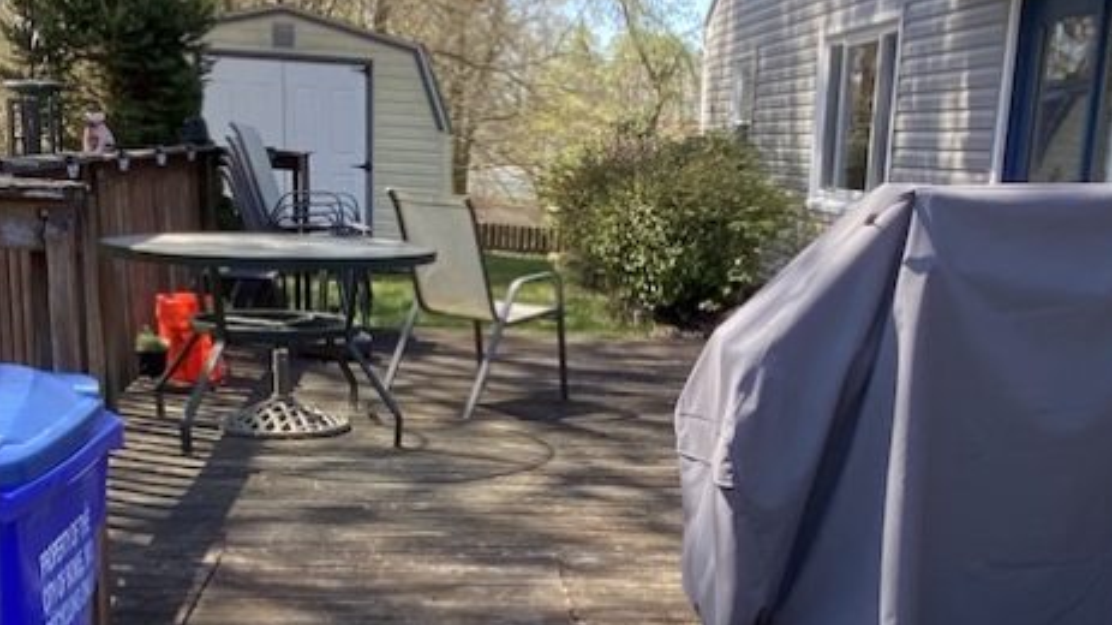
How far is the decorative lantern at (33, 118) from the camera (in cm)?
609.4
